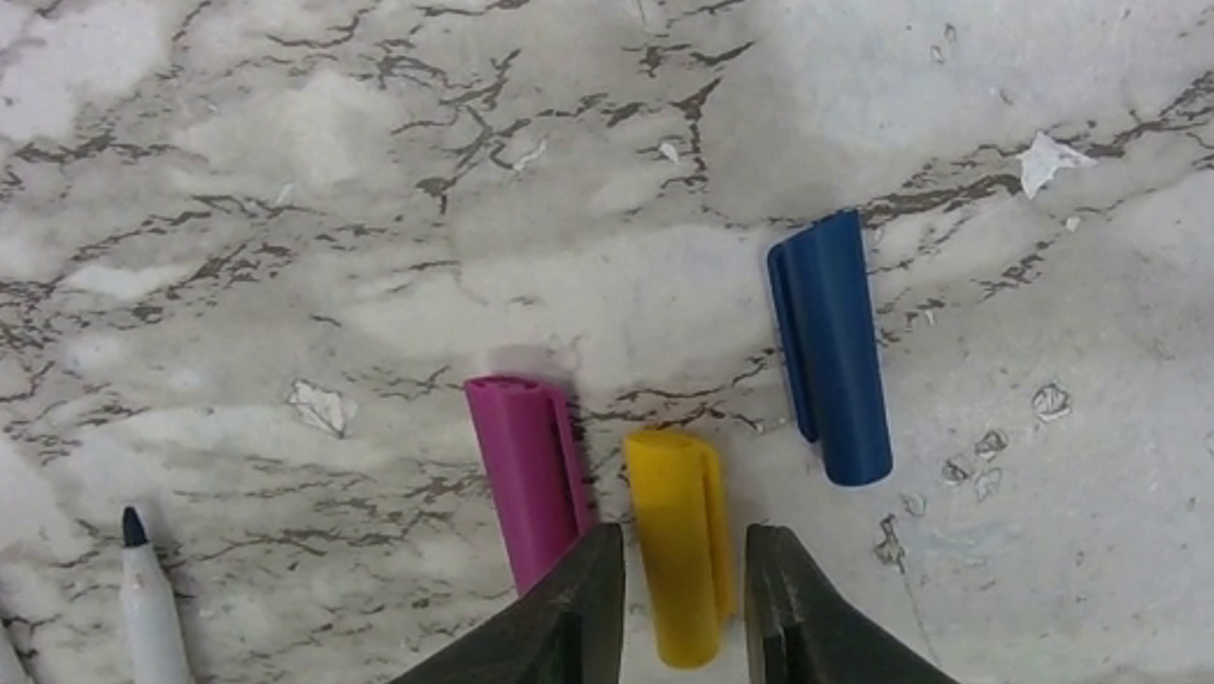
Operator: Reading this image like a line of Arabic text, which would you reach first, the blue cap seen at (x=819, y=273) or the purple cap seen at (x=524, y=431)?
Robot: the blue cap
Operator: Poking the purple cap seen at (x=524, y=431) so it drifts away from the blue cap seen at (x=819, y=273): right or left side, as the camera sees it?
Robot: right
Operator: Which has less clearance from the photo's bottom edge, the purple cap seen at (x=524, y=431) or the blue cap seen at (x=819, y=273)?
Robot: the purple cap
